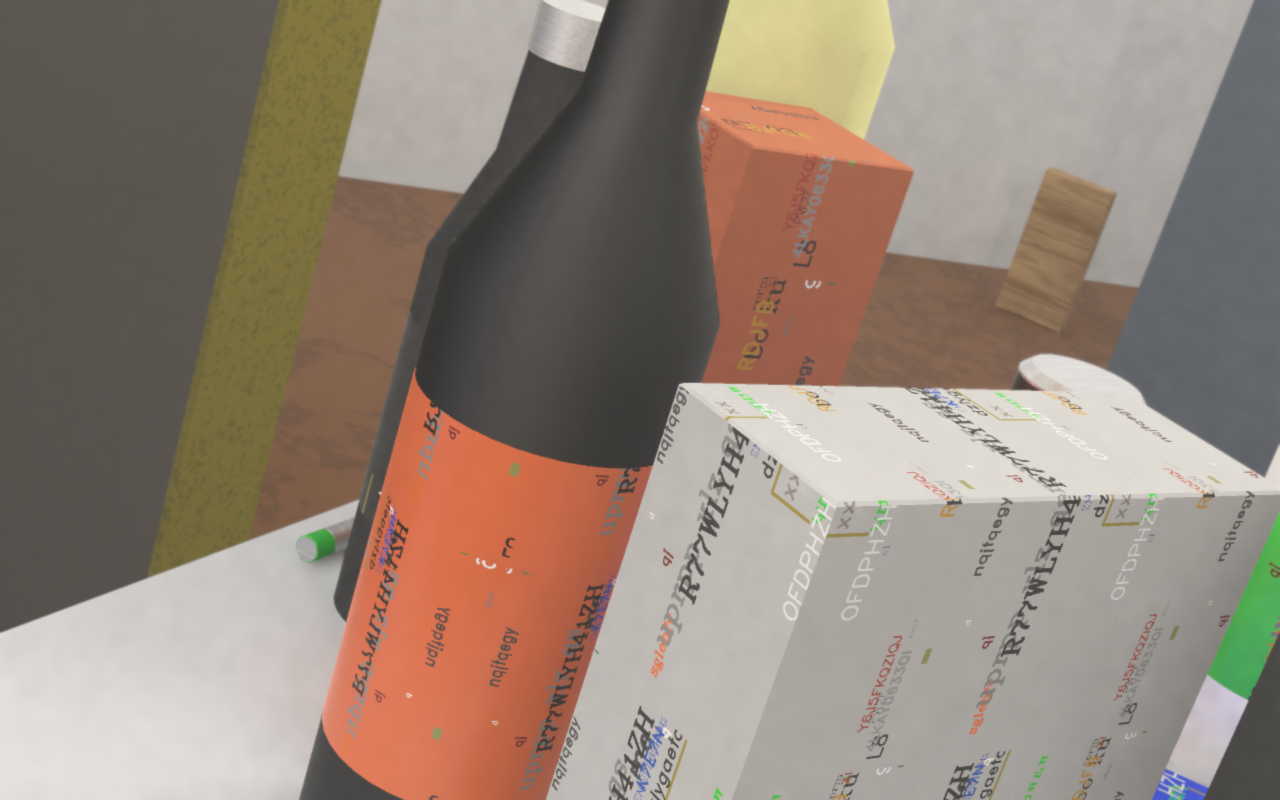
**Question:** Work out how far point (643,530) is from the camera's viewpoint. Answer in cm.
**Answer:** Somewhere near 46.6 cm.

**Question:** Estimate how far from the lens point (945,497) is. Answer in cm.
**Answer:** Somewhere near 43.6 cm.

**Question:** Depth estimate for point (961,640), please. Answer in cm.
**Answer:** About 46.1 cm from the camera.

**Question:** Of the two, point (632,655) and point (824,231), which one is farther back?
**Answer:** Point (824,231), it's more distant.

